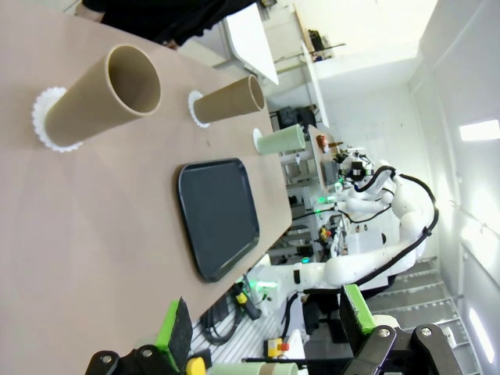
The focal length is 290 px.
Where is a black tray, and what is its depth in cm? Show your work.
Pixel: (217, 207)
Endpoints: (207, 162), (232, 267)
Span in pixels = √((232 - 207)² + (267 - 162)²) = 108 px
True span ≈ 26.1 cm
Distance = focal length · true span / span in pixels = 290 · 26.1 / 108 = 70.1 cm
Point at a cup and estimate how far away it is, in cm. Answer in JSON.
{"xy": [112, 105], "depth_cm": 25.1}
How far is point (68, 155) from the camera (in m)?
0.338
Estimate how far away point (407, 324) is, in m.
3.376
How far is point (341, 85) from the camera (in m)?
4.046
